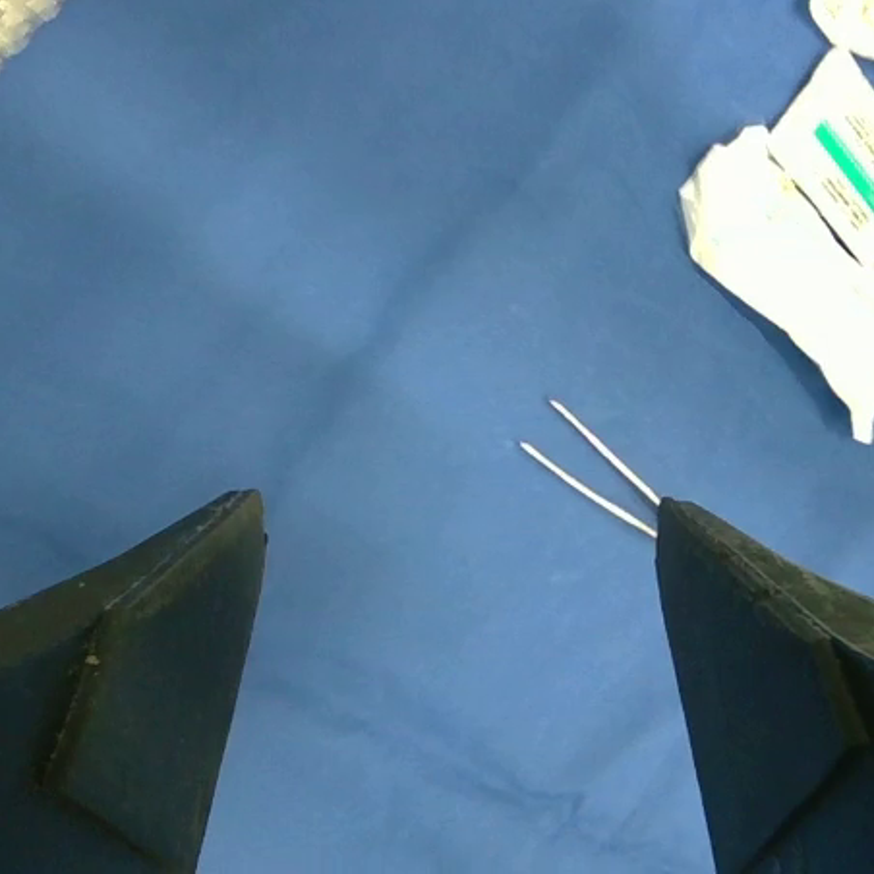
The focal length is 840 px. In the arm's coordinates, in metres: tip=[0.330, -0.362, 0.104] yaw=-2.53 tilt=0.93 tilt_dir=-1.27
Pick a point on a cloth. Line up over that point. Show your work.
Cloth: pixel (281, 234)
Going straight down, the gripper lands at: (346, 479)
Offset right in the picture ~ -0.018 m
Offset up in the picture ~ 0.064 m
Picture right, in the arm's axes = (cos(yaw), sin(yaw)) = (cos(-2.53), sin(-2.53)) = (-0.819, -0.574)
Picture up, in the arm's axes = (-sin(yaw), cos(yaw)) = (0.574, -0.819)
Move = offset right * picture right + offset up * picture up = -0.018 * (-0.819, -0.574) + 0.064 * (0.574, -0.819) = (0.051, -0.042) m
Goal = tip + move = (0.330, -0.362) + (0.051, -0.042) = (0.381, -0.404) m
Length of the move = sqrt(0.051**2 + (-0.042)**2) = 0.066 m
Lined up before the move (within 0.02 m)? 0.066 >= 0.02, so no
